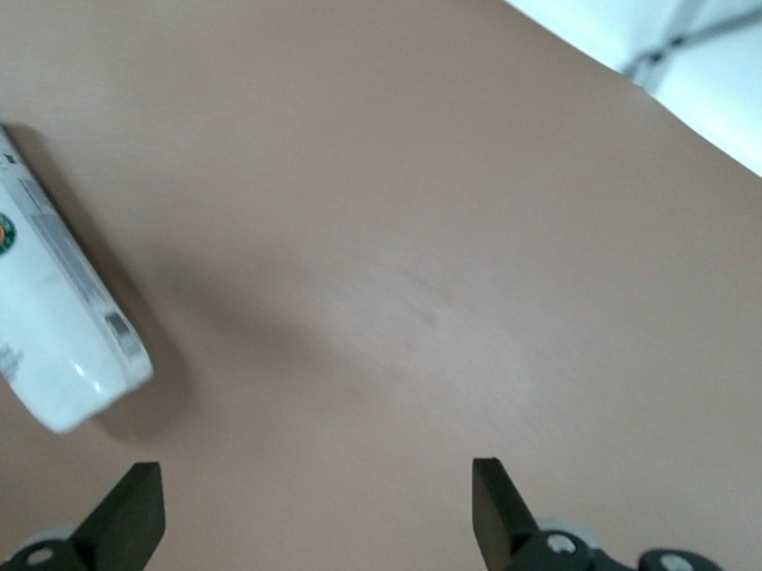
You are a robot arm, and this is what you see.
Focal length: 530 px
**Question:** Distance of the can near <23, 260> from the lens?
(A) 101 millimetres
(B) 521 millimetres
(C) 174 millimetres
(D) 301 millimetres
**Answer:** D

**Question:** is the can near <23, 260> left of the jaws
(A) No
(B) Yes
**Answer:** B

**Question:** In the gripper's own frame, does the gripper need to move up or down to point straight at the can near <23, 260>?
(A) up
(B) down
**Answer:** A

